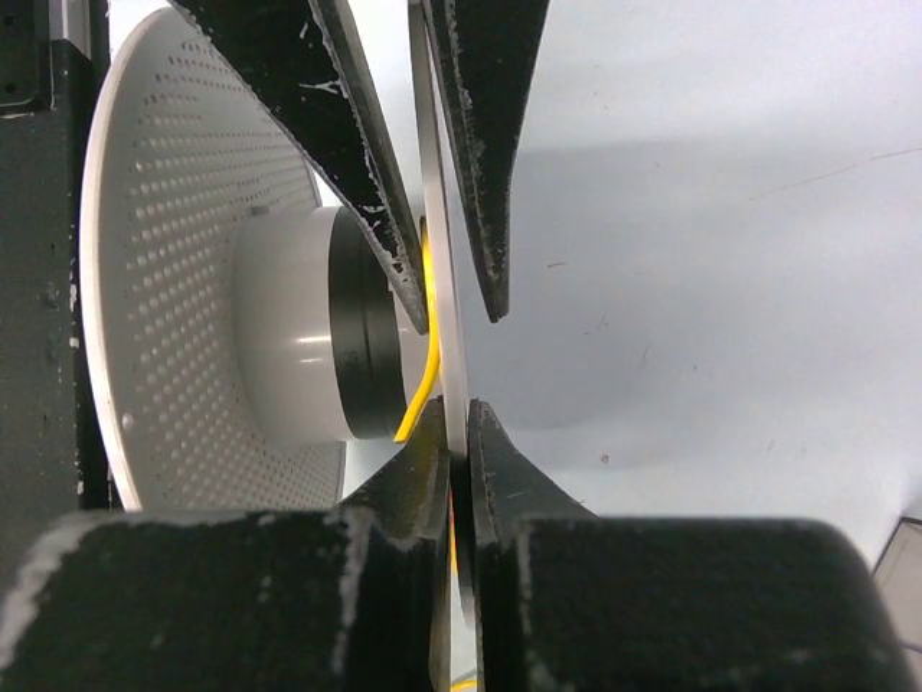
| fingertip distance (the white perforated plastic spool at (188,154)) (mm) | 95 |
